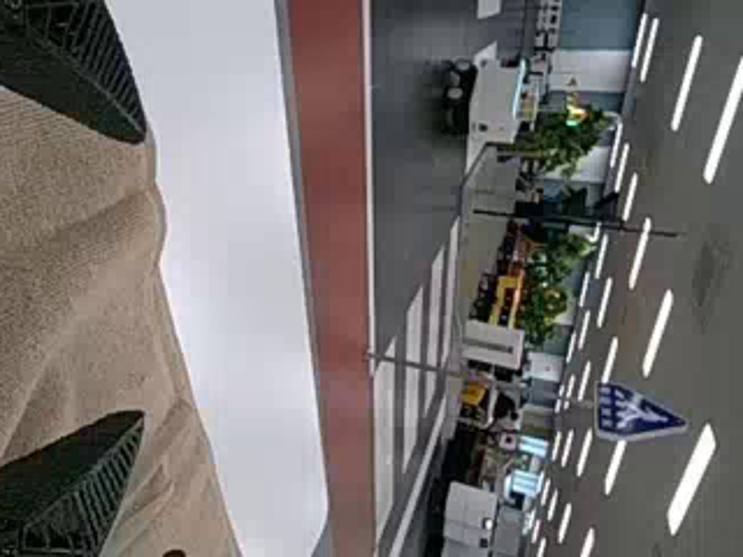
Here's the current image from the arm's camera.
[request] What does the blue sign at pixel (632, 418) measure across?
(a) 0.9 ft
(b) 1.4 ft
(c) 0.4 ft
(d) 0.6 ft
[reply] b
